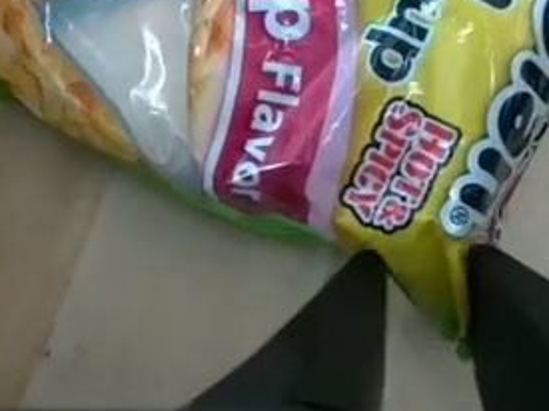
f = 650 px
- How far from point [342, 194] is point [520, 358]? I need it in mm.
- About 32 mm.
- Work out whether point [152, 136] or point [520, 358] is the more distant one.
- Point [152, 136].
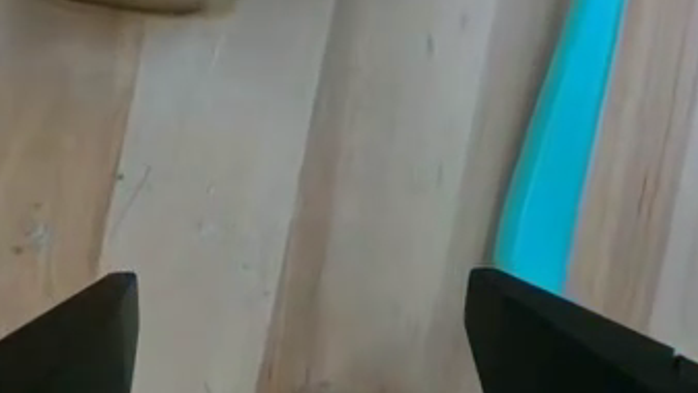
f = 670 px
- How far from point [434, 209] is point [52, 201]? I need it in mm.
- About 96 mm.
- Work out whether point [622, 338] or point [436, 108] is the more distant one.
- Point [436, 108].
